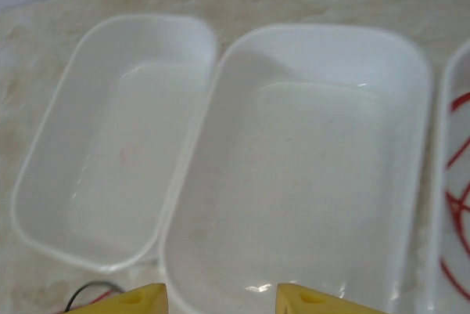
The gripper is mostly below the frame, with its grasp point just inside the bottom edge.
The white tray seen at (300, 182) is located 0.204 m from the end effector's fingertips.
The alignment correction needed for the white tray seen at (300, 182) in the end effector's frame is 0.074 m to the right and 0.050 m down.
